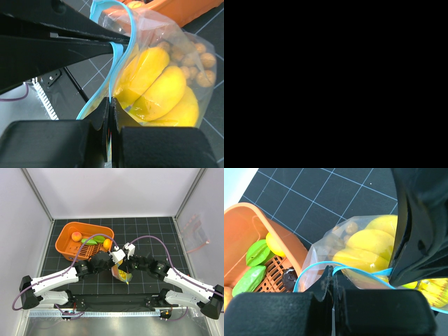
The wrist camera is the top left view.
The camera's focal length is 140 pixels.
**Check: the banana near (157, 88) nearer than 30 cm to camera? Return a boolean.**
true

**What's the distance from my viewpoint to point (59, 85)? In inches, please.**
about 16.7 in

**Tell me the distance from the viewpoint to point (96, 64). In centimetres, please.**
about 38.7 cm

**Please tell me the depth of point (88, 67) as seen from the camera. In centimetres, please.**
about 39.7 cm

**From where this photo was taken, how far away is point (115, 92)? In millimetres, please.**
about 143 mm

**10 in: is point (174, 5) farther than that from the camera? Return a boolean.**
false

